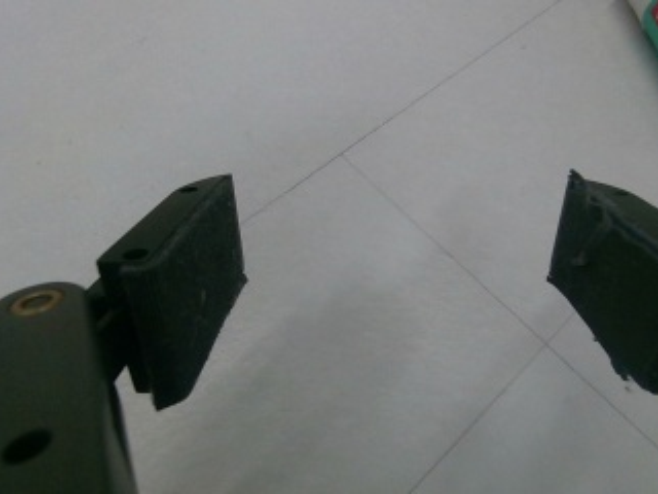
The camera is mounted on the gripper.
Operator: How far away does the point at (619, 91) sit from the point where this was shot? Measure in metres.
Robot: The estimated depth of the point at (619, 91) from the camera is 0.167 metres.
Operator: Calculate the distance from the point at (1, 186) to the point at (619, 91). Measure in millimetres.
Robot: Between the point at (1, 186) and the point at (619, 91), the distance is 231 millimetres.
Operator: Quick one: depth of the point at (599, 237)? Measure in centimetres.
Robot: The point at (599, 237) has a depth from the camera of 8.4 centimetres.
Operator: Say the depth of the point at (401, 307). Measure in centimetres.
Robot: Seen from the camera, the point at (401, 307) lies at a depth of 13.4 centimetres.
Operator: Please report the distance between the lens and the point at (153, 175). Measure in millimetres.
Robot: The point at (153, 175) appears at a camera distance of 160 millimetres.
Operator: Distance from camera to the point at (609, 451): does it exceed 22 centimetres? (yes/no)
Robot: No.
